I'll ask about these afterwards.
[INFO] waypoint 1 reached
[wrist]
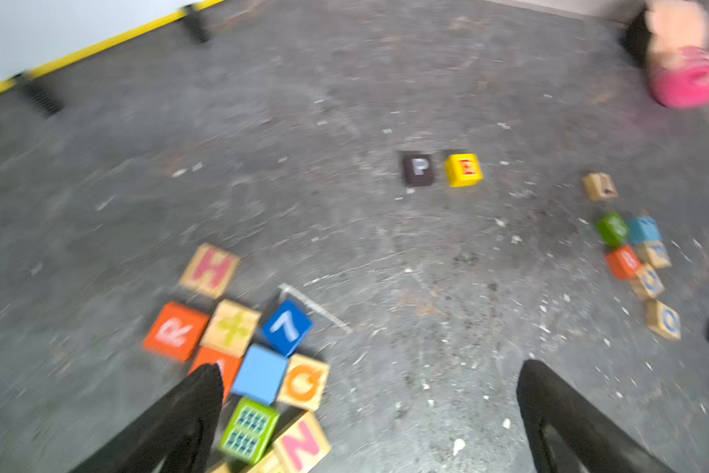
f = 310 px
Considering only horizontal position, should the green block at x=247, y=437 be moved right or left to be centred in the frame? right
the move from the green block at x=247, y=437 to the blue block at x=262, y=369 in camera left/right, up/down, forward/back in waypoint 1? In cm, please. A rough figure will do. right: 0 centimetres, then up: 3 centimetres, then forward: 2 centimetres
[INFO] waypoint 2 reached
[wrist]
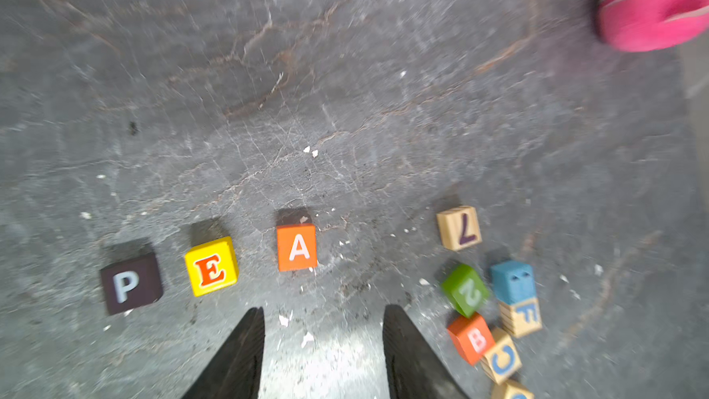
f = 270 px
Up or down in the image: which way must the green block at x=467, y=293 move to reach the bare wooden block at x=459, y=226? up
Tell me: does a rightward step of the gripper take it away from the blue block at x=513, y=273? nope
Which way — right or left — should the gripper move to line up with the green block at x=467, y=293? right
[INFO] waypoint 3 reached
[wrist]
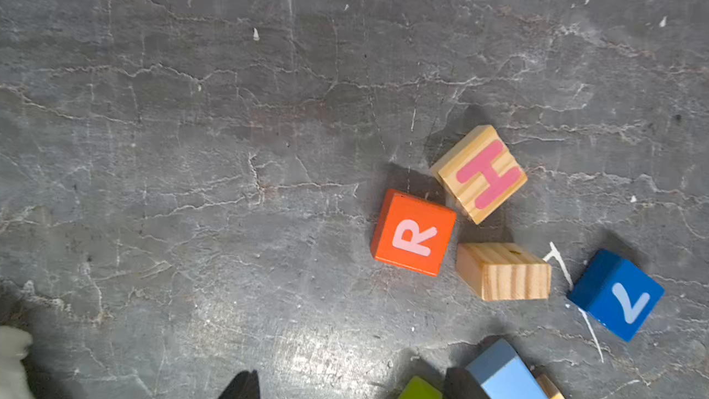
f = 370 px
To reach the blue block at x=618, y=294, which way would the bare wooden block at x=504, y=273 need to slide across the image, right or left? right
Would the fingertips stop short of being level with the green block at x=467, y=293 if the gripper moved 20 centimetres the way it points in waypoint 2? nope
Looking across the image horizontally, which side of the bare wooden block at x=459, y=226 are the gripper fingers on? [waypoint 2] left
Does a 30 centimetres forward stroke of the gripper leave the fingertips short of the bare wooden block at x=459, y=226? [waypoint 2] nope
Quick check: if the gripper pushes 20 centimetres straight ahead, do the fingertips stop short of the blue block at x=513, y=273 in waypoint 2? nope
